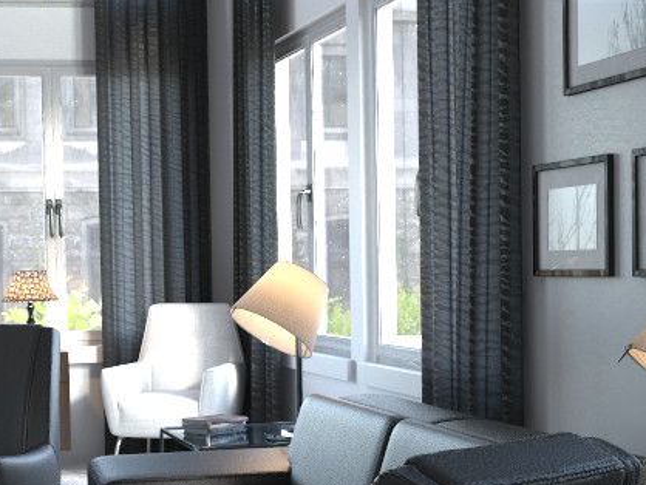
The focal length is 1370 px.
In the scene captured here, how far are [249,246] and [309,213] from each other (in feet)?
1.99

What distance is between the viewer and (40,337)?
4693mm

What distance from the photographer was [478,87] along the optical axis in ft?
14.1

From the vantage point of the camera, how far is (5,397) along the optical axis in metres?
4.64

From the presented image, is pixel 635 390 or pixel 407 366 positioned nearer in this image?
pixel 635 390

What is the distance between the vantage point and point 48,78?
698 cm

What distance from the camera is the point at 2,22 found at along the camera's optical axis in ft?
22.7

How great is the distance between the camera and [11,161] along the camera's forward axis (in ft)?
22.8

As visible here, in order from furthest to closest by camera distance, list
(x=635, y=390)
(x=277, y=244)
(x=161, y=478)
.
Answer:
1. (x=277, y=244)
2. (x=161, y=478)
3. (x=635, y=390)

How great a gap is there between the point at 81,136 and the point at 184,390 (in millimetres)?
1439

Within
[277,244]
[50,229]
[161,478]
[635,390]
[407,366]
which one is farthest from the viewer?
[50,229]

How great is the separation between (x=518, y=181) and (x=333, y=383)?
1.99 meters

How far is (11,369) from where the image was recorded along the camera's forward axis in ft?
15.3

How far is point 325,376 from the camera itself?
6.05m

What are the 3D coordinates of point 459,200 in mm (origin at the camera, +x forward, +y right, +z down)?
(4369, 418, -129)

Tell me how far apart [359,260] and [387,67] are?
775mm

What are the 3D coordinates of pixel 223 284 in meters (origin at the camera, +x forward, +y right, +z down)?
(7.26, -0.53, 0.22)

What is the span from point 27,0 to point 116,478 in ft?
12.2

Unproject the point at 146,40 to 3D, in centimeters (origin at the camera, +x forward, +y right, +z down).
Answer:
(705, -91, -104)

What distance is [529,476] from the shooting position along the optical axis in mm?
1407

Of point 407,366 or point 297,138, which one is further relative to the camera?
point 297,138

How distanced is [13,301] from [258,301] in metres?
2.26

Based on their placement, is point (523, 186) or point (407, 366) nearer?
point (523, 186)
